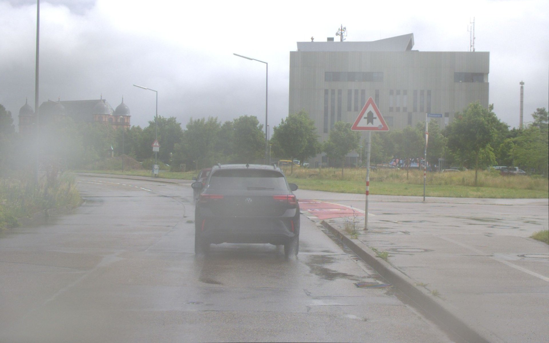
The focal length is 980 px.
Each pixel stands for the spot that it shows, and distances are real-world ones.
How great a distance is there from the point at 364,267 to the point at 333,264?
0.79 metres

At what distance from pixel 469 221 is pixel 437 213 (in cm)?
70

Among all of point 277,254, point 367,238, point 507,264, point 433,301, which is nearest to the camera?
point 433,301

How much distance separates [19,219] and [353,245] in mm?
9517

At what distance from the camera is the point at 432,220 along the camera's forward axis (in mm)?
20800

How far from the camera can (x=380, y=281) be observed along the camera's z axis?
13402 mm

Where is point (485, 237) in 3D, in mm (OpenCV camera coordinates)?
(4229, 1372, 19488)

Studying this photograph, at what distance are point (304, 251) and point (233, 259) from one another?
3.74ft

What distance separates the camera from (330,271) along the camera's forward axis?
15524 millimetres

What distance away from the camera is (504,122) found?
225ft

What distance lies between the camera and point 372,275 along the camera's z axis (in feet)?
47.6

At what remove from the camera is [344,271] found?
15.1 metres

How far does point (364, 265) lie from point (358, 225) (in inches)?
202

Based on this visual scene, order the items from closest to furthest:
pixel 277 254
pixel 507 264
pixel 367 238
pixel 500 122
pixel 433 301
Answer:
pixel 433 301
pixel 507 264
pixel 277 254
pixel 367 238
pixel 500 122

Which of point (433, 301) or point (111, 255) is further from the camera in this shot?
point (111, 255)

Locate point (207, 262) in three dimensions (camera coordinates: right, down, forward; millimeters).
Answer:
(-1037, 1493, 15577)

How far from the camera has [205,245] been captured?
15.6 m

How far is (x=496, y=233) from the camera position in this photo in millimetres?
20745

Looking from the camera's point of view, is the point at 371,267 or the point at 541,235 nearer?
the point at 371,267

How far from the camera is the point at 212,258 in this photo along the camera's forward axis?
15.7m

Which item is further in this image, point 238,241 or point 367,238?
point 367,238

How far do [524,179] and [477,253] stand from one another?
5199 centimetres

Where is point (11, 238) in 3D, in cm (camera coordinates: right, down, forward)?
(-614, 164, 2299)
